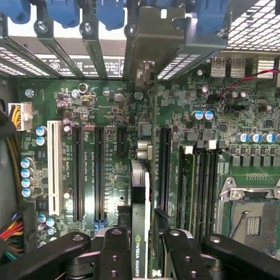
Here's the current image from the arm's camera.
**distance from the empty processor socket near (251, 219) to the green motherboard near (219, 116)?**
The distance is about 11.0 centimeters.

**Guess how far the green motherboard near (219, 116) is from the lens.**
Around 22.4 centimeters.

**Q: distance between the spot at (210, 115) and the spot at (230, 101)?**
Best guess: 2.5 centimeters.

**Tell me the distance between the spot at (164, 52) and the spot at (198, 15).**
Around 3.0 centimeters, point to point.

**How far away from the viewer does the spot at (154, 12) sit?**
About 10.2 centimeters.

